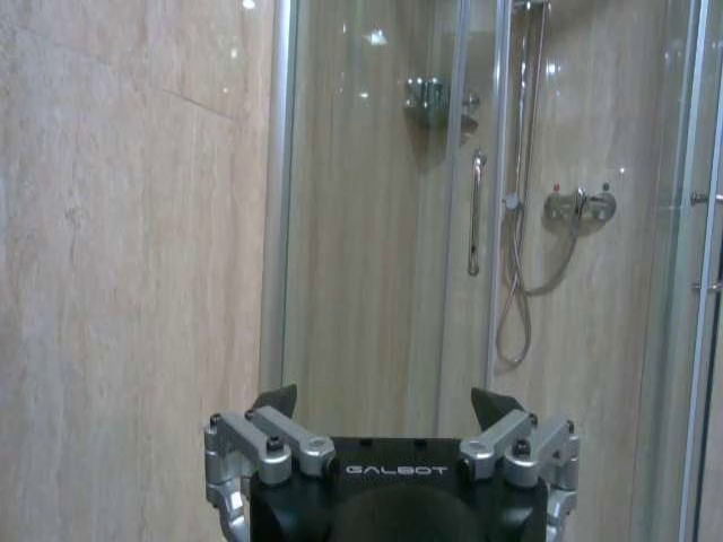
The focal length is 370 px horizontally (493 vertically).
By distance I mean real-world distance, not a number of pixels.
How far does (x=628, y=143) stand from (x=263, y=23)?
1172 mm

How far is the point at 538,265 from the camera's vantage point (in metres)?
1.31

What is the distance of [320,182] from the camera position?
0.75 m

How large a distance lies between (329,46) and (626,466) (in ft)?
4.23

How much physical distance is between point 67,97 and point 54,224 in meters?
0.12

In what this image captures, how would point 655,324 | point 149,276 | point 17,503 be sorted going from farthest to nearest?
point 655,324, point 149,276, point 17,503

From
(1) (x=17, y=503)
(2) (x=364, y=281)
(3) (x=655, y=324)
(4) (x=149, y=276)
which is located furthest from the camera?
(3) (x=655, y=324)

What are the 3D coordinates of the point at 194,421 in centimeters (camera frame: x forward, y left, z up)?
(66.4, 31.6, -20.7)

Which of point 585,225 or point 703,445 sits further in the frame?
point 585,225

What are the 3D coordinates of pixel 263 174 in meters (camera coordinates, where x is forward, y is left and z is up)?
(0.770, 0.218, 0.154)

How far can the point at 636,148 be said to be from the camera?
1189 millimetres

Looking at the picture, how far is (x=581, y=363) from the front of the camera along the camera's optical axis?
4.034 ft

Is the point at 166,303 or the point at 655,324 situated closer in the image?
the point at 166,303

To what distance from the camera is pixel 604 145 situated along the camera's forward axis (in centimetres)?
123.5

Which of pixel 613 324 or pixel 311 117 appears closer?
pixel 311 117

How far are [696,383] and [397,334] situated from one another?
2.121 ft

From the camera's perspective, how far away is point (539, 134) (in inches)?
52.45

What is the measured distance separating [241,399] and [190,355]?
0.15 metres

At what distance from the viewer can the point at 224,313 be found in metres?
0.70

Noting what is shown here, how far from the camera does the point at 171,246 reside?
1.985ft

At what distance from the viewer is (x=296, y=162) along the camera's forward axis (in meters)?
0.78

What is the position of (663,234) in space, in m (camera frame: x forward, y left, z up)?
(1.116, -0.913, 0.085)

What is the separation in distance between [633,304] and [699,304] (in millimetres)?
433
